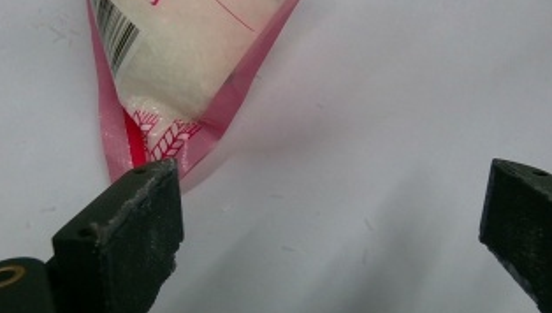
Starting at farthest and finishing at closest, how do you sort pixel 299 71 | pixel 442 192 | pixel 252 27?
pixel 299 71 → pixel 442 192 → pixel 252 27

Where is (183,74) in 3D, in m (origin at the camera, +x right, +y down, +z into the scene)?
(-0.030, -0.026, 0.125)

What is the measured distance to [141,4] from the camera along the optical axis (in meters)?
0.12

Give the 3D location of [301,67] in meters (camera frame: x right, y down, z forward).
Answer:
(0.012, -0.040, 0.172)

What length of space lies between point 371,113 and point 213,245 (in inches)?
3.32

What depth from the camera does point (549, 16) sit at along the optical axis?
0.671 feet

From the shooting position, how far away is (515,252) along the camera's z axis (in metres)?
0.08

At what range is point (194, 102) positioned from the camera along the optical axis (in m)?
0.13

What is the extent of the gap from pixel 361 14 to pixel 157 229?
158 millimetres

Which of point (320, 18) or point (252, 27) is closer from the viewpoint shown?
point (252, 27)

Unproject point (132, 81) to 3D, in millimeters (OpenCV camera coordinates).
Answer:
(-48, -25, 131)

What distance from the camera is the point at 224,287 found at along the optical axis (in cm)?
12.0

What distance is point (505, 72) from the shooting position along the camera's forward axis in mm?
179

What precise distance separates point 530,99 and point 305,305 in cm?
14.2

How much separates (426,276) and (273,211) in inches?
2.21

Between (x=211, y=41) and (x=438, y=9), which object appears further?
(x=438, y=9)

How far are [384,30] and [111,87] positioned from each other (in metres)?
0.13

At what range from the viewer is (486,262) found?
5.06 inches

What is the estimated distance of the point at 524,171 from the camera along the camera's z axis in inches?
3.25

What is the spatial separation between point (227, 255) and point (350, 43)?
0.12 m

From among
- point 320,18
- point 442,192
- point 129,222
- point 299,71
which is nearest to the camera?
point 129,222

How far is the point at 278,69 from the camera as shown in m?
0.17

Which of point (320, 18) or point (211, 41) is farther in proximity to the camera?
point (320, 18)
